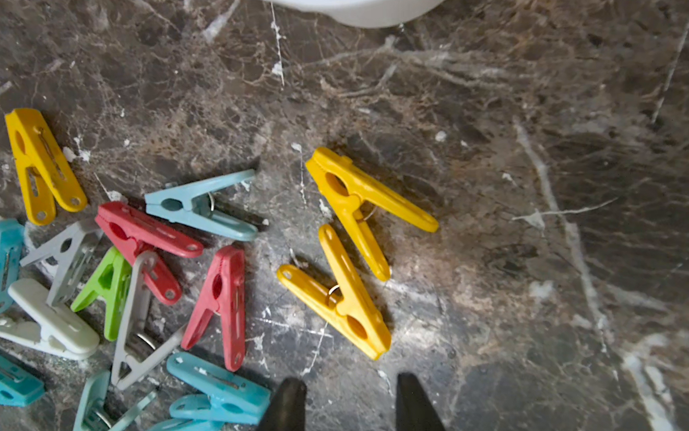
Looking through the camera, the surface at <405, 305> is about 15 cm away.
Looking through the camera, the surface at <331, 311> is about 15 cm away.
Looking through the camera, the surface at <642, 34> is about 11 cm away.
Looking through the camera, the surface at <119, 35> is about 17 cm away.
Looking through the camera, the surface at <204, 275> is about 18 cm away.
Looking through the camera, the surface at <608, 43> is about 12 cm away.
